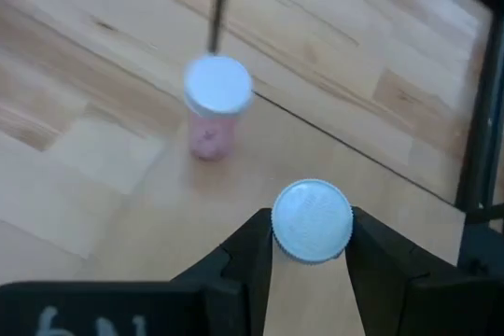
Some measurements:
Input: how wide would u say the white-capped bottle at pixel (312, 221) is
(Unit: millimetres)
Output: Approximately 25 mm.
